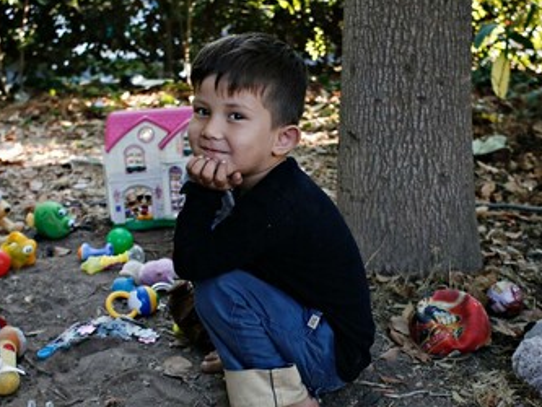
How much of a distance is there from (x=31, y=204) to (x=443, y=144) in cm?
269

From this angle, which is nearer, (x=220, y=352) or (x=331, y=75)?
(x=220, y=352)

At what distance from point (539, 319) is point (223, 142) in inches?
60.3

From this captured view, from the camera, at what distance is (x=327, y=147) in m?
5.80

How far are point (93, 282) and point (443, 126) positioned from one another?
169 cm

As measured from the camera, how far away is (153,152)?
4.06m

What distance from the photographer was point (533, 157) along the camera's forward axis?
5.38 metres

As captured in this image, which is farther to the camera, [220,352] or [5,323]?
[5,323]

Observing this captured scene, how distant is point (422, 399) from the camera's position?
2517 millimetres

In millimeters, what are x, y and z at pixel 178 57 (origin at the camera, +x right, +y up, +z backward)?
(-937, 1477, -7957)

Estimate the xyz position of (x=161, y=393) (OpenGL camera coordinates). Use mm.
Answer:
(-369, -643, -2602)

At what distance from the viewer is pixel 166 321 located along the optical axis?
311 cm

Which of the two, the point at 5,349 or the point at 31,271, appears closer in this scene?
the point at 5,349

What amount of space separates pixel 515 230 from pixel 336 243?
2067 millimetres

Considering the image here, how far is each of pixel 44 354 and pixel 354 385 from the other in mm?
1153

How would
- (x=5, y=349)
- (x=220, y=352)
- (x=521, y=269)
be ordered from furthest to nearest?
(x=521, y=269)
(x=5, y=349)
(x=220, y=352)

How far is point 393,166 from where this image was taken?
3.17 m

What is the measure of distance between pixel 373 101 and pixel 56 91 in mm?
5215

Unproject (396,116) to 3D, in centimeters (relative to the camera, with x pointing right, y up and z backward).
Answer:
(51, 35, -313)

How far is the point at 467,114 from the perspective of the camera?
127 inches

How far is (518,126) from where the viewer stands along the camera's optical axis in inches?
238

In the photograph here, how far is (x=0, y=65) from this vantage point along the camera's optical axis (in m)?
7.31

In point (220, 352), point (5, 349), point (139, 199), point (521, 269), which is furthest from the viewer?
point (139, 199)
